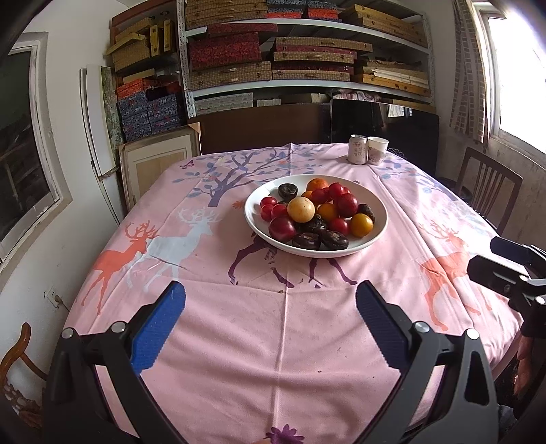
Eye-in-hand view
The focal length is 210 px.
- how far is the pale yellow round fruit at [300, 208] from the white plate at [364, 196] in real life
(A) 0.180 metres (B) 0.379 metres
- (A) 0.180 metres
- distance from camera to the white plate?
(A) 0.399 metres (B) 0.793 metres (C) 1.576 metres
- (A) 0.399 metres
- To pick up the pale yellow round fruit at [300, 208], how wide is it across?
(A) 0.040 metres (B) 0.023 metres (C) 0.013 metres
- (A) 0.040 metres
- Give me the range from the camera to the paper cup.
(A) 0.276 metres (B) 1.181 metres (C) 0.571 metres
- (C) 0.571 metres
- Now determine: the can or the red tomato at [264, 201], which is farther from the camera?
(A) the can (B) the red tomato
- (A) the can
